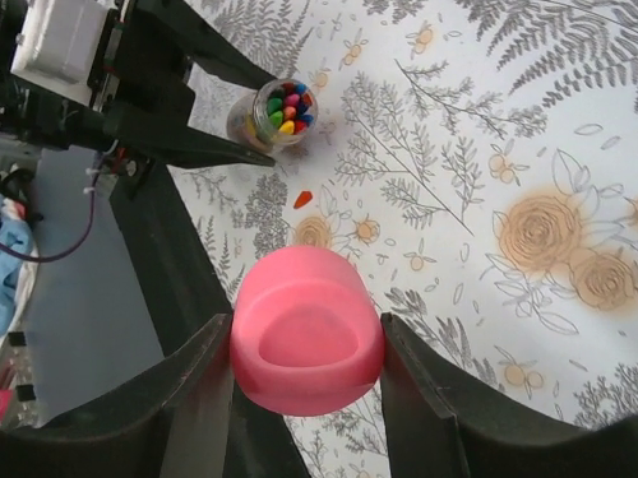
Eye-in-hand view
pixel (509,139) camera range ... 0.287m
deeper of pixel (530,340) and pixel (426,273) ... pixel (426,273)
pixel (166,196) depth (from camera) ... 0.553m
sensor-to-pixel (560,218) distance ... 0.262m
pixel (504,41) depth value ... 0.297m
pixel (28,17) depth ... 0.249m
d(pixel (509,139), pixel (28,17)) ... 0.260m
